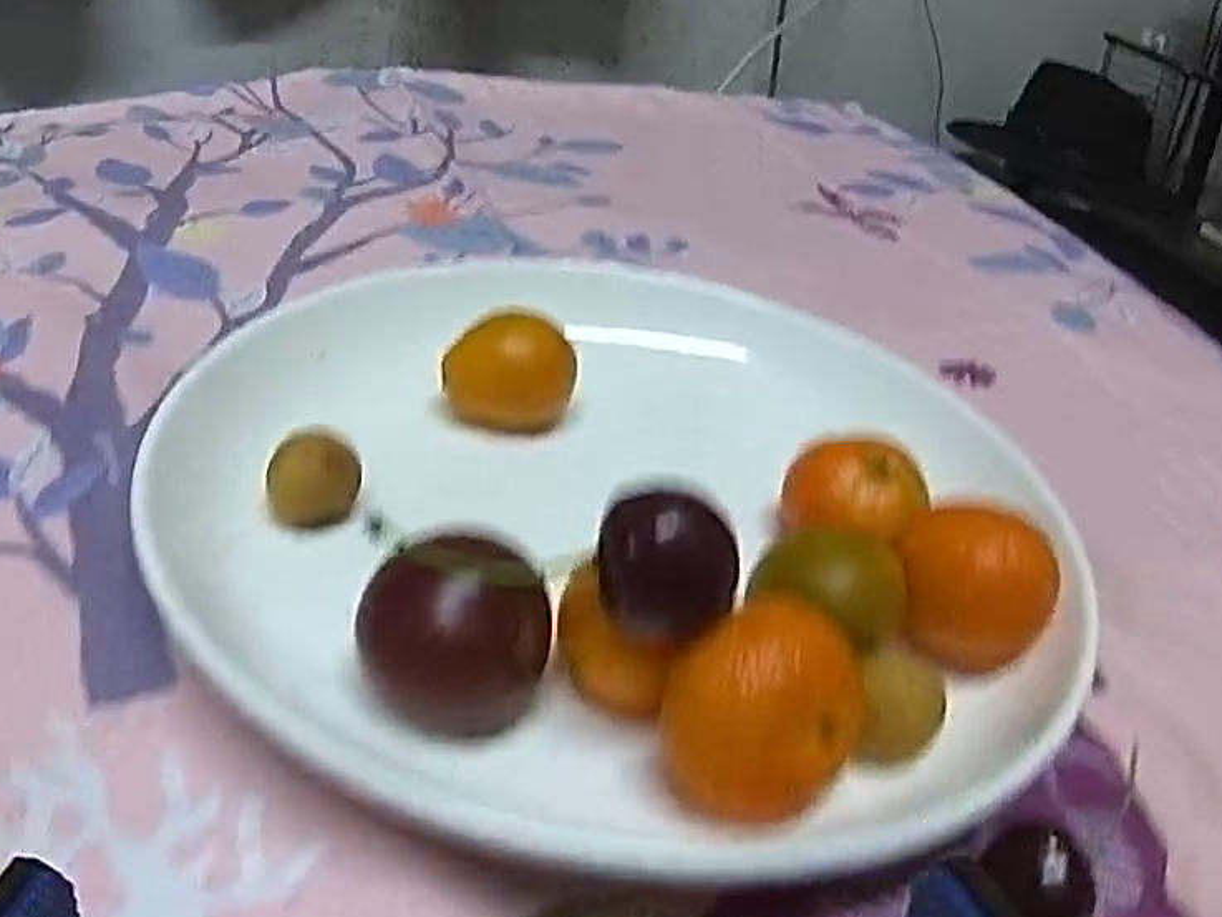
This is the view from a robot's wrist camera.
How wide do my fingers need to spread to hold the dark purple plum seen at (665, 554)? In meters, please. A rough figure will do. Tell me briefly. Around 0.03 m, I'd say.
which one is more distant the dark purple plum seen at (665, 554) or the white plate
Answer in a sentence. I'd go with the white plate.
